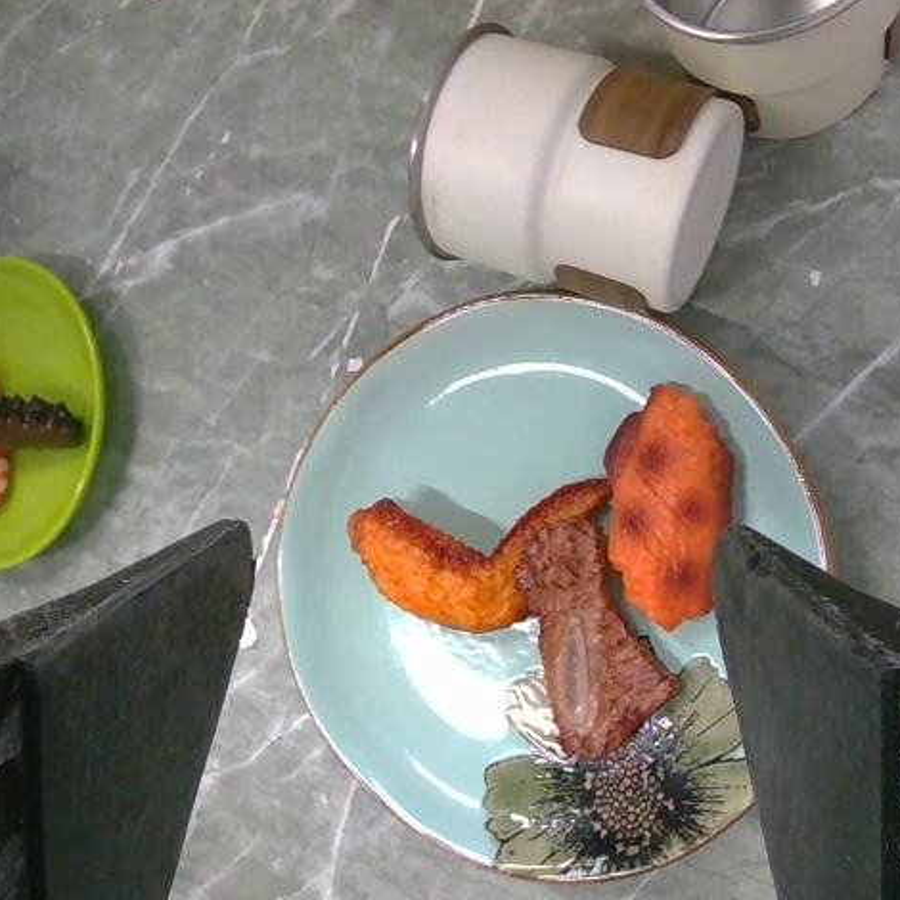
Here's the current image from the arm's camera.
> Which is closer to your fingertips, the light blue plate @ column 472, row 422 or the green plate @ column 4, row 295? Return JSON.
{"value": "light blue plate"}
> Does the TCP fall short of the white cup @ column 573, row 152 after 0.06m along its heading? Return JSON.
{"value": true}
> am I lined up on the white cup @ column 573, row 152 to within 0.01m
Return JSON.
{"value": false}
